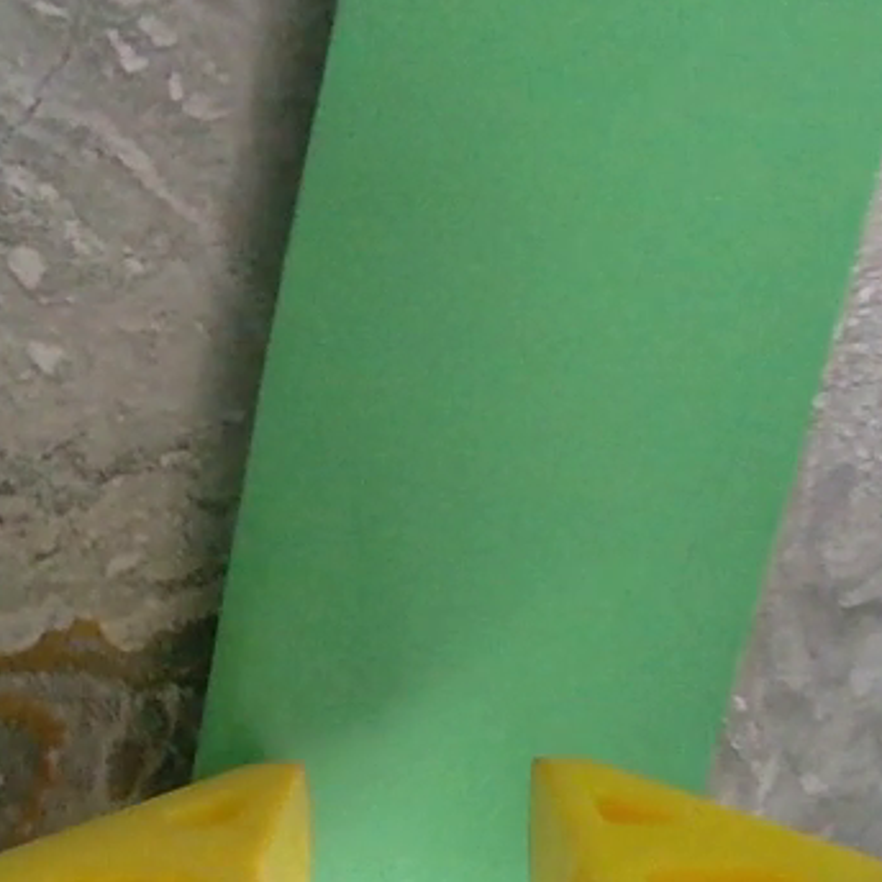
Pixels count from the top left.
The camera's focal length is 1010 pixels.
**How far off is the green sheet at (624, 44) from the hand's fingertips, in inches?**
The green sheet at (624, 44) is 3.1 in away.

